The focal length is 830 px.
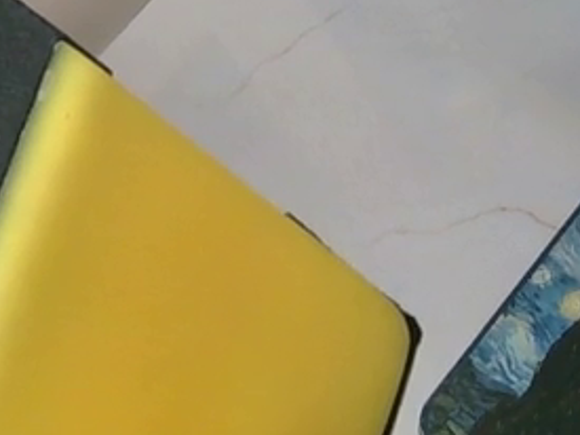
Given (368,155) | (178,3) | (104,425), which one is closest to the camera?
(104,425)

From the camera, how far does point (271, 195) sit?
0.499m

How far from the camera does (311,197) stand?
1.580 ft

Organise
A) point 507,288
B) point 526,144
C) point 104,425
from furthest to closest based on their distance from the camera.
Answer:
point 526,144
point 507,288
point 104,425

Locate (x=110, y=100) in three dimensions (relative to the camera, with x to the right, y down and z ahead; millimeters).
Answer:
(-14, -9, 63)

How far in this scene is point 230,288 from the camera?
2.65 inches

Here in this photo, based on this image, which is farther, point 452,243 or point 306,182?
point 306,182

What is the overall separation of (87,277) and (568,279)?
0.849 feet

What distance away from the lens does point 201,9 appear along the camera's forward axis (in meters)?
0.654

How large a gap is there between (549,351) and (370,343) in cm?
22.8

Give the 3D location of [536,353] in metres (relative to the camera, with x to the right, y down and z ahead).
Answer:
(0.080, 0.045, 0.287)

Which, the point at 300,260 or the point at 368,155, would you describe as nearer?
the point at 300,260

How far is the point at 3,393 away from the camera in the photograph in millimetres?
60

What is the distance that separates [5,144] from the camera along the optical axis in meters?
0.063

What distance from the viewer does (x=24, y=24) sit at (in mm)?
66

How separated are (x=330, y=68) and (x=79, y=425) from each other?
489mm

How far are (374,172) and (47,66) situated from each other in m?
0.411

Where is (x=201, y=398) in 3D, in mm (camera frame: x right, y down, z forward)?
(-7, 15, 66)

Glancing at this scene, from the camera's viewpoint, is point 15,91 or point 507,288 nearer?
point 15,91

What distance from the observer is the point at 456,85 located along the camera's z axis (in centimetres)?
47.6

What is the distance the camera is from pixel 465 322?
0.392m
